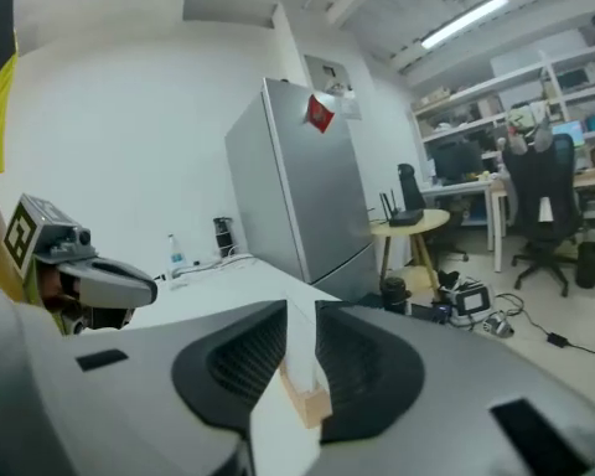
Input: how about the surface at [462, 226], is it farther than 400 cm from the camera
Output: nope
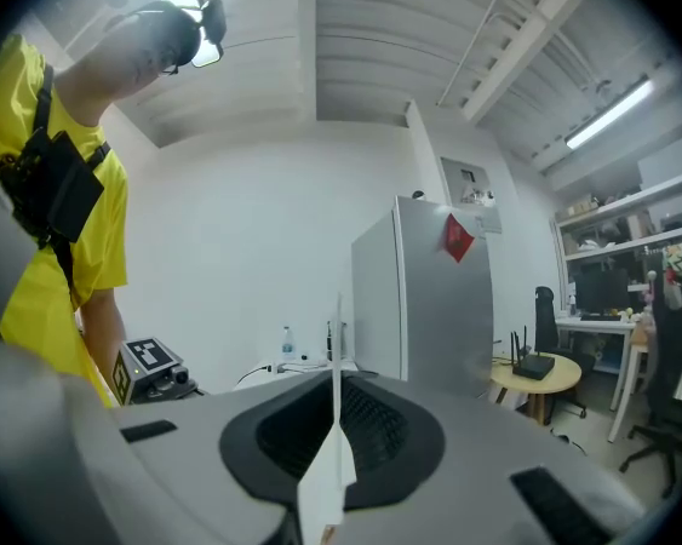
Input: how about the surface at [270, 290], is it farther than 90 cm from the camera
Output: yep
